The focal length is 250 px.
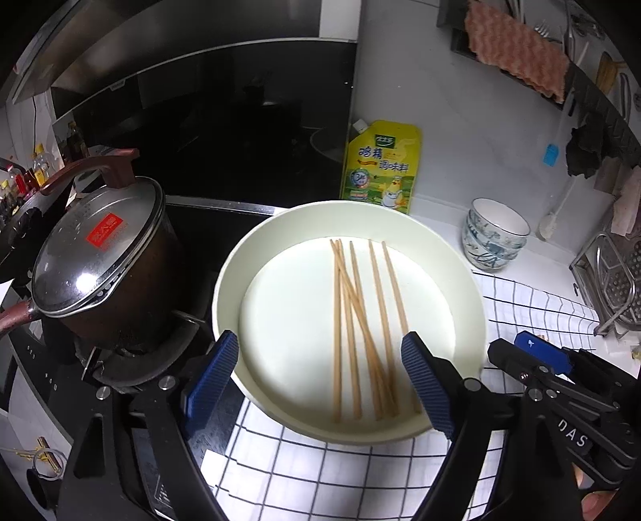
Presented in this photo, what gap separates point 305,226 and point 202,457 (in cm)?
31.0

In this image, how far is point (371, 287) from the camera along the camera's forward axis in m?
0.30

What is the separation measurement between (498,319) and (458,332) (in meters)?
0.12

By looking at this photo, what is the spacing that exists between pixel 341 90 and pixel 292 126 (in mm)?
87

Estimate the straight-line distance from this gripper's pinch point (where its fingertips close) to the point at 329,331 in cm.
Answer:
13.8

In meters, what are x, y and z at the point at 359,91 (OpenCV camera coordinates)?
(0.062, -0.281, 0.313)

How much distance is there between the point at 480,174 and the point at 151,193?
0.50 metres

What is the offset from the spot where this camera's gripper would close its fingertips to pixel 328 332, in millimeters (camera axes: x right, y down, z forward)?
(9, 35, 133)

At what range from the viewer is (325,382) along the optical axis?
22.7cm

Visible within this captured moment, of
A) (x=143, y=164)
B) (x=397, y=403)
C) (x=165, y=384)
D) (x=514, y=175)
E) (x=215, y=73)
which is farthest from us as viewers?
(x=143, y=164)

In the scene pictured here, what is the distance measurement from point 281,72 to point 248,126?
9.9cm

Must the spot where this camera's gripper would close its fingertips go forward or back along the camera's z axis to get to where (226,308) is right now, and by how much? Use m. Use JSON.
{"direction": "forward", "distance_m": 0.103}

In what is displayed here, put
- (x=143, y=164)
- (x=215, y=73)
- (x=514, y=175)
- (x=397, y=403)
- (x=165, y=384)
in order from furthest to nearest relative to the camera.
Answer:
(x=143, y=164), (x=514, y=175), (x=215, y=73), (x=397, y=403), (x=165, y=384)

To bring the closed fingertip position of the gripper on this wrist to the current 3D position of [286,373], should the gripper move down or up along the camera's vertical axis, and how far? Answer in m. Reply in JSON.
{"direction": "down", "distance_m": 0.071}

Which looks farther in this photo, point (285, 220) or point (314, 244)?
point (314, 244)

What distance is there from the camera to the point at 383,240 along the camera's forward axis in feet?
1.14

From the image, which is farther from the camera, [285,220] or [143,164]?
[143,164]

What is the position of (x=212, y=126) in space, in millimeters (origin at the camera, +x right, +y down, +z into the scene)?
(-173, -228, 318)

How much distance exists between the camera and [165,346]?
219mm

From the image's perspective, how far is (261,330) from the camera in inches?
10.13

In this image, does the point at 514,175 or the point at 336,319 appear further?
the point at 514,175

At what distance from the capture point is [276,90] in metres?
0.27

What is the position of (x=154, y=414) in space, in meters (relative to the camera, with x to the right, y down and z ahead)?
(-0.053, 0.047, 0.054)

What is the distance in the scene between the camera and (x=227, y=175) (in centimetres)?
38.5

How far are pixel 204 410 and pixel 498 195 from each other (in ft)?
1.75

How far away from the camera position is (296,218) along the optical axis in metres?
0.31

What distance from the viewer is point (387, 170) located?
38.6 centimetres
